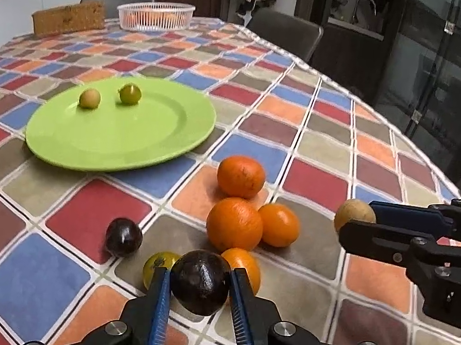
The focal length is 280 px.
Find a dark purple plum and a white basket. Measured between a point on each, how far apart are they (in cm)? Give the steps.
Dark purple plum: at (201, 282), depth: about 10.7 cm
White basket: at (156, 15), depth: about 73.2 cm
Difference in the image plane: about 63.2 cm
Depth difference = 73.2 - 10.7 = 62.5 cm
Total distance = sqrt(difference in the image plane^2 + depth difference^2) = sqrt(63.2^2 + 62.5^2) = 88.9 cm
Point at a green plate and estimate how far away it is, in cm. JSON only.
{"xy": [120, 139], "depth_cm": 28.8}
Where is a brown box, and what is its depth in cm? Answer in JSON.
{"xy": [68, 18], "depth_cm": 71.8}
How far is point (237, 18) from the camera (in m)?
1.94
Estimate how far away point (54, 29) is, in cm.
72.4
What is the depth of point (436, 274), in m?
0.07
